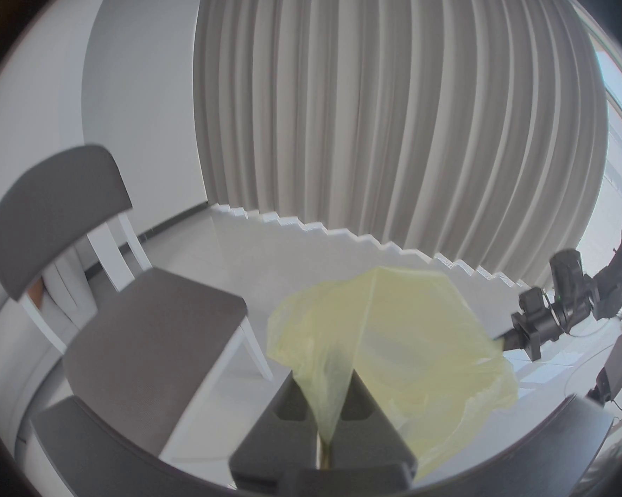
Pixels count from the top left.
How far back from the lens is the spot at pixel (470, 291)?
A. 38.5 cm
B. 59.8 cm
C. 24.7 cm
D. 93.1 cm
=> D.
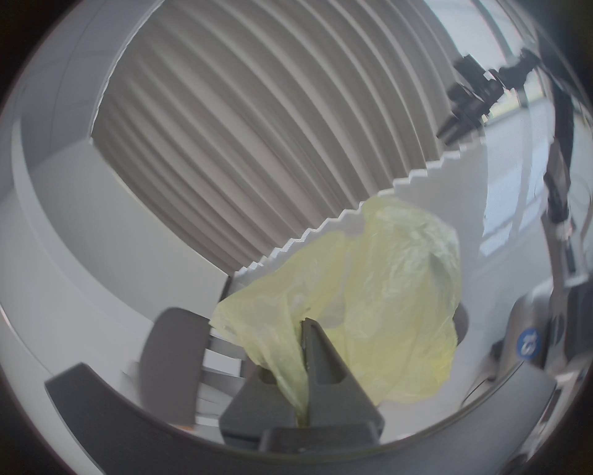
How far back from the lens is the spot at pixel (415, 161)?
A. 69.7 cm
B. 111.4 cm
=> B.
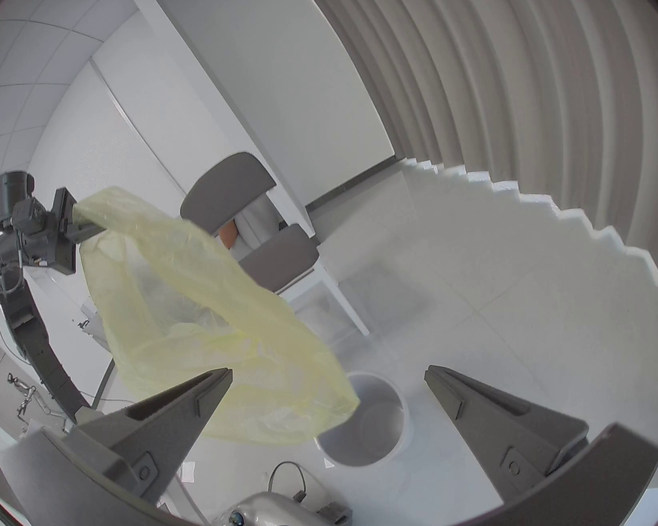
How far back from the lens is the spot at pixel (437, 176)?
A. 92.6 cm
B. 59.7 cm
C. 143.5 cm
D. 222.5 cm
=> C.
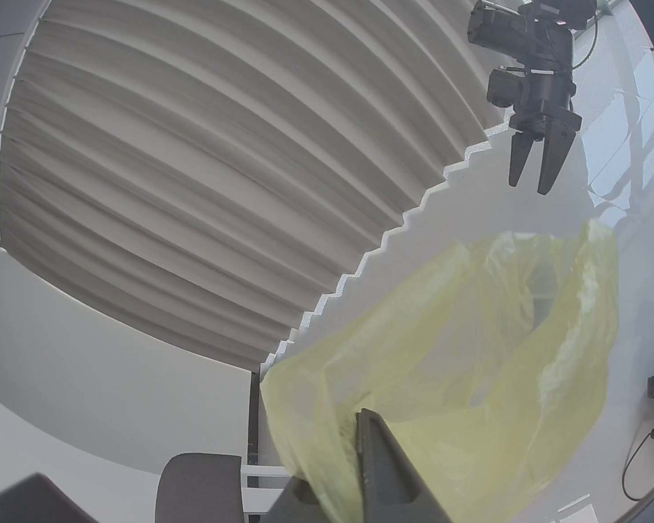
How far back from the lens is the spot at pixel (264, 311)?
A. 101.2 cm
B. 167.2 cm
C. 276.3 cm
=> B.
